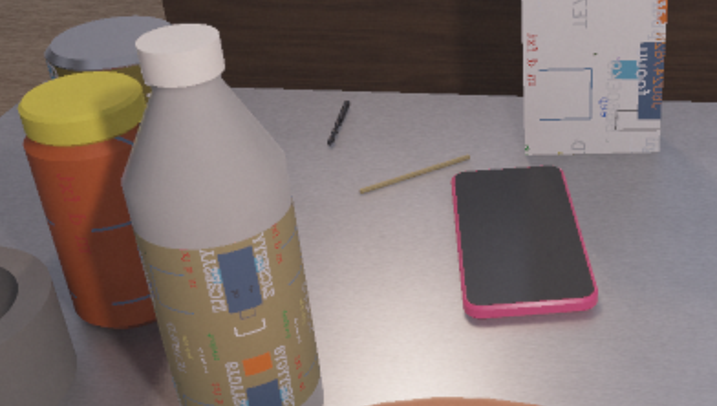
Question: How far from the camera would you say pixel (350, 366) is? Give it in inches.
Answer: approximately 19.6 in

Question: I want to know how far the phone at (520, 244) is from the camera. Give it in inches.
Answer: approximately 22.0 in

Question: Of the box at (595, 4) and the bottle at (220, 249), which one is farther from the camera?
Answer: the box

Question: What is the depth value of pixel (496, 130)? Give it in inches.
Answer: approximately 27.5 in

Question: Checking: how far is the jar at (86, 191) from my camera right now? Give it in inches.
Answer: approximately 19.6 in

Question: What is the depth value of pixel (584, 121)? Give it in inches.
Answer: approximately 25.4 in

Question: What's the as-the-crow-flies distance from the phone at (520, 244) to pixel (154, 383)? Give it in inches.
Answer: approximately 8.0 in

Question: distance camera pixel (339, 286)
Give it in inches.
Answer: approximately 22.0 in

